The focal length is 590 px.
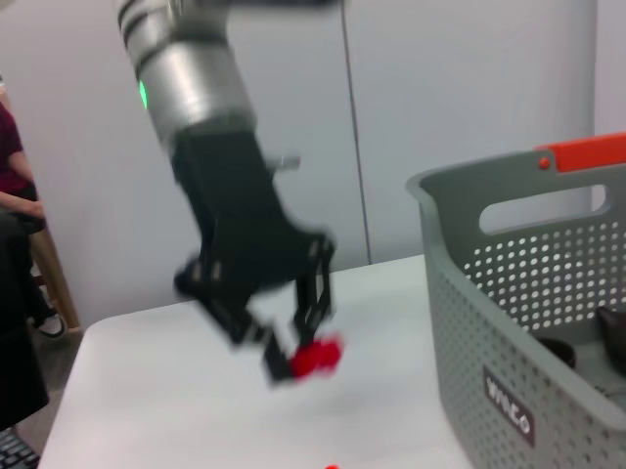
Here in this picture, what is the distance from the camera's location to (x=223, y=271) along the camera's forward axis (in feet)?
1.134

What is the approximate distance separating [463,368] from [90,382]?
39.6 centimetres

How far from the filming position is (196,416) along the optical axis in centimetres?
52.5

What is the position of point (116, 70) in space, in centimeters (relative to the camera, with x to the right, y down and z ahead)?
(-23.2, -19.3, 68.7)

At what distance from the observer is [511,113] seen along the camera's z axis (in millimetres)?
780

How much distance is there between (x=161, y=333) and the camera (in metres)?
0.677

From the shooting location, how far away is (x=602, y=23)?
2.375 feet

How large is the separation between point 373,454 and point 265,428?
0.098 metres

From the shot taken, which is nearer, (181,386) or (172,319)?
(181,386)

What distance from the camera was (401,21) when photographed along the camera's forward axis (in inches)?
28.20

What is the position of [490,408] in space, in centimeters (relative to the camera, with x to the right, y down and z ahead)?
(10.1, 10.0, 35.1)

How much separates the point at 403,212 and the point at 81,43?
0.443 m

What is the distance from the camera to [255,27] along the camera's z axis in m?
0.693

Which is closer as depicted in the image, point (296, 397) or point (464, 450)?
point (464, 450)

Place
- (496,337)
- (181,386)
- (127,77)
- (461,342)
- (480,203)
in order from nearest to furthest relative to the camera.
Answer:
(496,337) < (461,342) < (480,203) < (181,386) < (127,77)

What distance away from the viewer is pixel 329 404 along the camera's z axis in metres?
0.513

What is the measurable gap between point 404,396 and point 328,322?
0.513 ft

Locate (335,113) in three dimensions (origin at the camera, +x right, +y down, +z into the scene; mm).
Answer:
(20, -157, 744)

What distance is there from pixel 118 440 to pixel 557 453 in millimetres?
372

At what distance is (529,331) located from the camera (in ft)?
1.703

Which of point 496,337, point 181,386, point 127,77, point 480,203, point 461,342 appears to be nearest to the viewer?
point 496,337

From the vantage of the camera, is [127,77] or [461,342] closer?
[461,342]

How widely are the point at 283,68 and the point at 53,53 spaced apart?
0.848 feet
